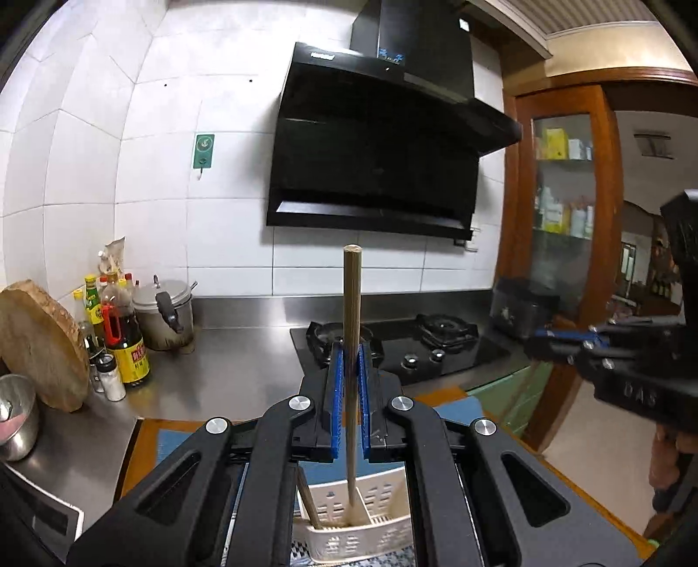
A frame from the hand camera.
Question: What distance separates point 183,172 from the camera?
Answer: 77 cm

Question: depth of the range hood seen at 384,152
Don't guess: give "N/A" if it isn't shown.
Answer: 91 cm

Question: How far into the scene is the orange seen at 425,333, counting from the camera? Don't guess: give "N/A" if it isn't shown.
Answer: N/A

